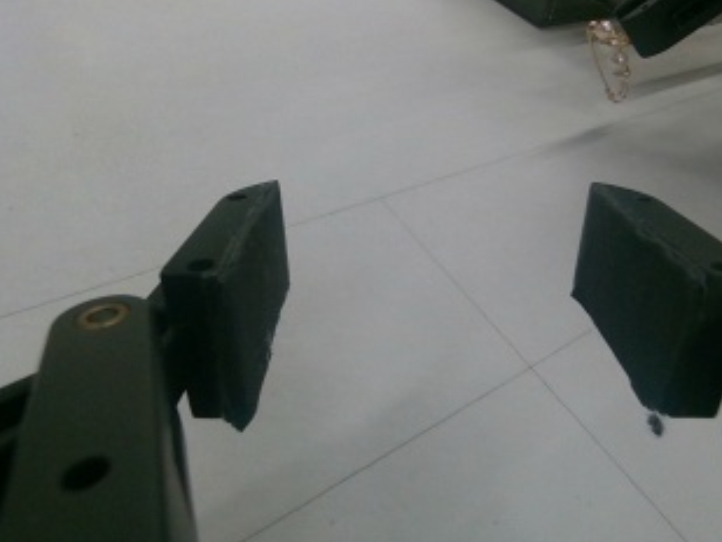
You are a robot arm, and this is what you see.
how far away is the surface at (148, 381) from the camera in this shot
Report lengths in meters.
0.07 meters
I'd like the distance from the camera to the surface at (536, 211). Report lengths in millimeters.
217 millimeters
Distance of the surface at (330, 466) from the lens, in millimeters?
138 millimeters
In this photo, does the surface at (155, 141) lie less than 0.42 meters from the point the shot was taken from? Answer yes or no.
Yes
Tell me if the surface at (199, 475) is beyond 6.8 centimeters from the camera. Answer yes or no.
Yes
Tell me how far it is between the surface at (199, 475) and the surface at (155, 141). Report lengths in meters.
0.15 meters
